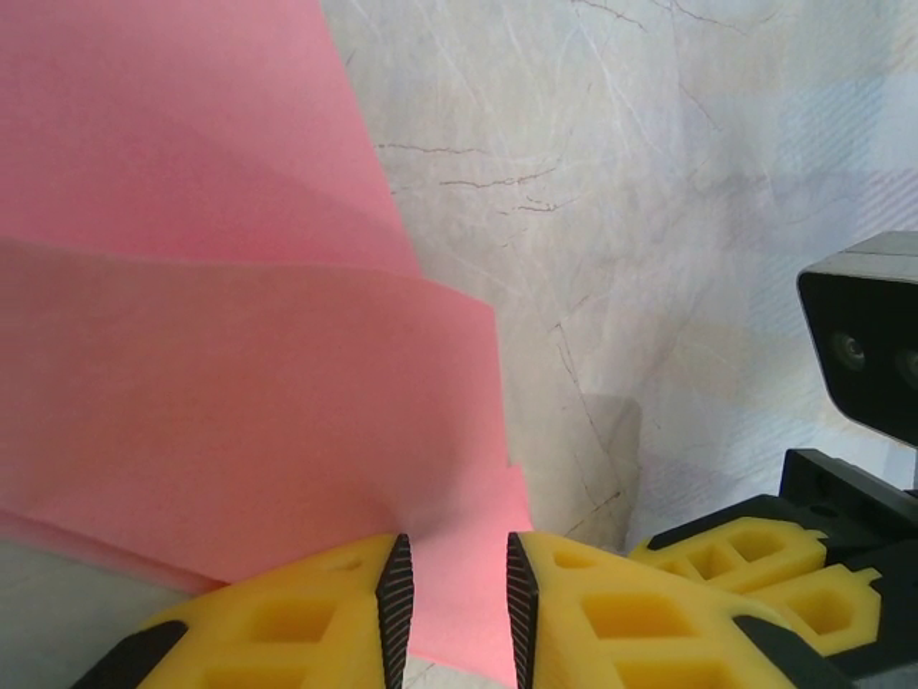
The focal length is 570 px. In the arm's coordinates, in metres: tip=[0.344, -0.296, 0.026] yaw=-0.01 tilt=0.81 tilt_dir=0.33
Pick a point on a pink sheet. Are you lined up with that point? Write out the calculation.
Pink sheet: pixel (224, 415)
Where the gripper would land if lowered vertically: (420, 539)
Gap right in the image: about -0.032 m
Gap up in the image: about 0.031 m
Image right, in the arm's axes = (cos(yaw), sin(yaw)) = (cos(-0.01), sin(-0.01)) = (1.000, -0.010)
Image up, in the arm's axes = (-sin(yaw), cos(yaw)) = (0.010, 1.000)
Move = gap right * image right + gap up * image up = -0.032 * (1.000, -0.010) + 0.031 * (0.010, 1.000) = (-0.032, 0.031) m
New position = tip + move = (0.344, -0.296) + (-0.032, 0.031) = (0.312, -0.265) m
Length of the move = sqrt((-0.032)^2 + 0.031^2) = 0.045 m
Lined up (within 0.02 m)? 0.045 >= 0.02, so no
